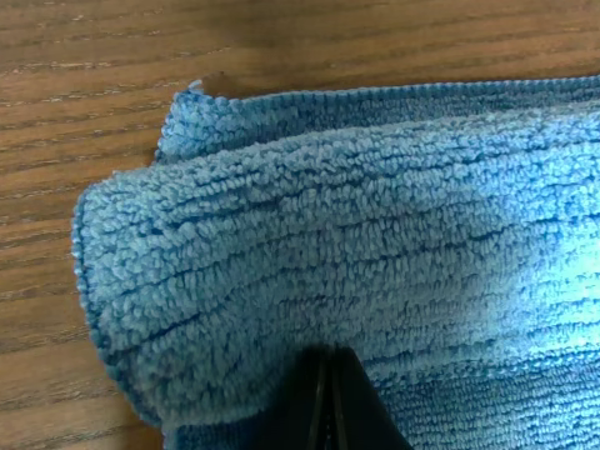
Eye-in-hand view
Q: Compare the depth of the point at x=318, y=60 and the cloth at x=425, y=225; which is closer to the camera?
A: the cloth at x=425, y=225
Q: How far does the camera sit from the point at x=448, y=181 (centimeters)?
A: about 8.1 cm
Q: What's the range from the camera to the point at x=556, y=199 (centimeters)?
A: about 8.4 cm
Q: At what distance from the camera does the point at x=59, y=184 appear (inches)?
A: about 4.0 in
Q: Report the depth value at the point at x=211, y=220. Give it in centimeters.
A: about 7.5 cm
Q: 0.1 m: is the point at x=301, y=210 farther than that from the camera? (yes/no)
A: no
